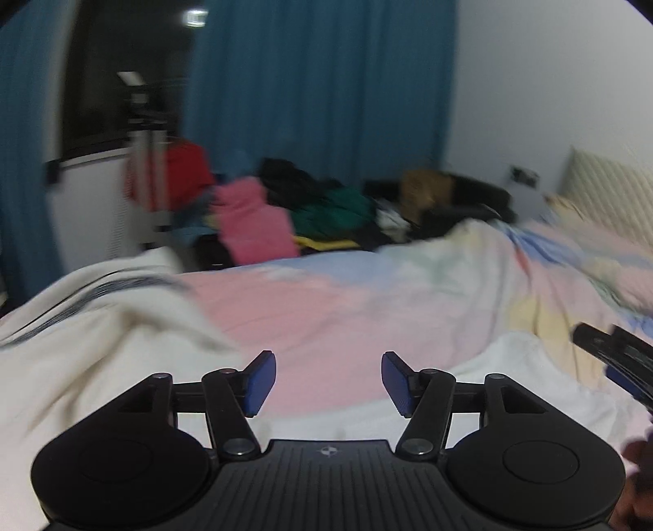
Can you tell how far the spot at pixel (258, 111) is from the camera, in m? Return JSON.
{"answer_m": 1.36}
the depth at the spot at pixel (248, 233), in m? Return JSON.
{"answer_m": 1.17}
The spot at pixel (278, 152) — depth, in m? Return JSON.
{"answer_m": 1.52}
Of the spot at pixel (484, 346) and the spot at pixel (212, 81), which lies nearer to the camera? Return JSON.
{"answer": "spot at pixel (484, 346)"}
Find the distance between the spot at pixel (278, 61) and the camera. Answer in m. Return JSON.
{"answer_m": 1.26}
